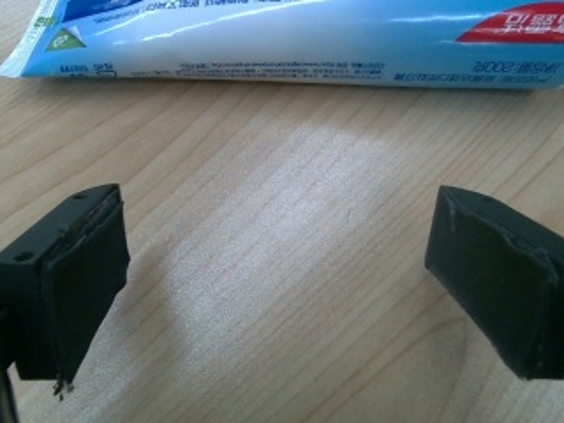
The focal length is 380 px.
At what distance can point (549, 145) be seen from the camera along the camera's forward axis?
13.4 cm

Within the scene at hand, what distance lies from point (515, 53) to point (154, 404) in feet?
0.467

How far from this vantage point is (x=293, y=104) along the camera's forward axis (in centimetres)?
13.7

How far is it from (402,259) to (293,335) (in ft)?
0.129

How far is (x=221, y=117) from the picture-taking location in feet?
0.437

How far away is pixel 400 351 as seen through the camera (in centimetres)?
10.5

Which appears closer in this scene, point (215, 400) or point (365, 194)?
point (215, 400)

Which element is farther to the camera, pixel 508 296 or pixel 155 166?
pixel 155 166

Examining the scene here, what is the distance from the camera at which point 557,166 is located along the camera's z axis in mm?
131

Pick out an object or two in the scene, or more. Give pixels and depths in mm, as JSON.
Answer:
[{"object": "toothpaste tube", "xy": [304, 41], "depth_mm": 119}]

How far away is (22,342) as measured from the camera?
0.064 m

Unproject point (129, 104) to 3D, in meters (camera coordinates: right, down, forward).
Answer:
(-0.055, -0.038, 0.134)

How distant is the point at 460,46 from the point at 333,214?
6.3 cm

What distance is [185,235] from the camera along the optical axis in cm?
11.5

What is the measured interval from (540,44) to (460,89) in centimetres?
2.9

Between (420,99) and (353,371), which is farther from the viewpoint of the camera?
(420,99)

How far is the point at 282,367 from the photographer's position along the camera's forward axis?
4.00 inches

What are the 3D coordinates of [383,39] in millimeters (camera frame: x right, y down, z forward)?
(30, -52, 118)
